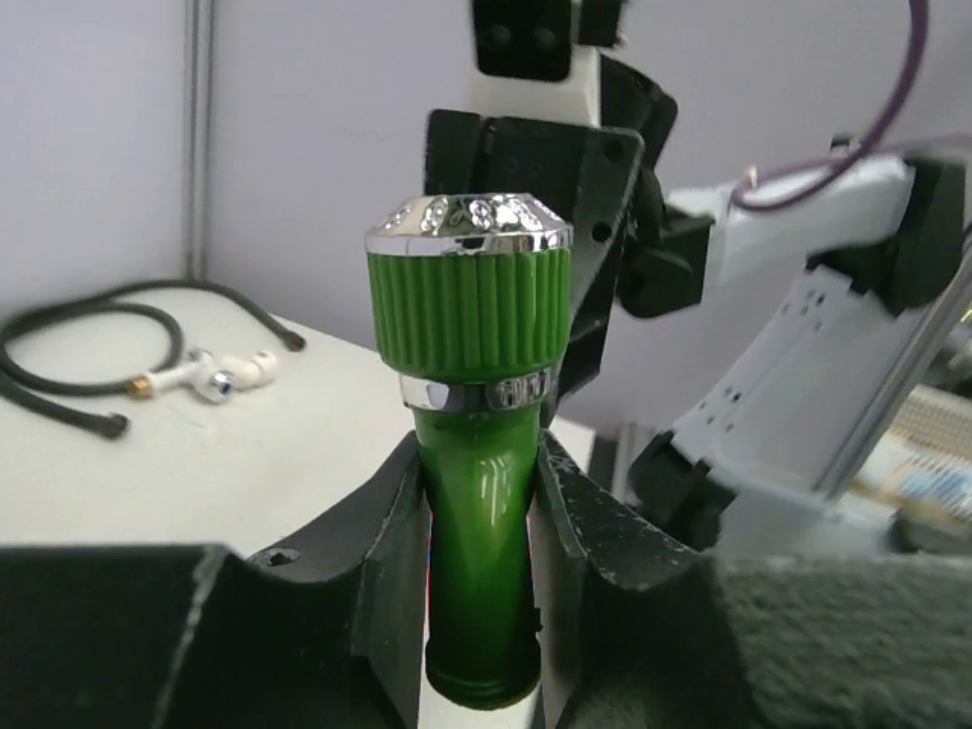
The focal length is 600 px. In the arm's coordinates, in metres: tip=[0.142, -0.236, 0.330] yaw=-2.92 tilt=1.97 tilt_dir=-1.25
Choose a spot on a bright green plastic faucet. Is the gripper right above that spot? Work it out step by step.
Bright green plastic faucet: at (467, 269)
Where the gripper would land: below the image
Gap right in the image ≈ -0.014 m
Gap up in the image ≈ -0.033 m, ignoring height (the point only appears above the landing spot because of the viewpoint)
Image right, in the arm's axes = (cos(yaw), sin(yaw)) = (cos(-2.92), sin(-2.92)) = (-0.976, -0.220)
Image up, in the arm's axes = (-sin(yaw), cos(yaw)) = (0.220, -0.976)
Move = gap right × image right + gap up × image up = -0.014 × (-0.976, -0.220) + (-0.033) × (0.220, -0.976) = (0.006, 0.035) m
Goal = tip + move = (0.142, -0.236) + (0.006, 0.035) = (0.148, -0.201) m
Length of the move = √(0.006² + 0.035²) = 0.036 m
Lined up (within 0.02 m)? 0.036 ≥ 0.02, so no
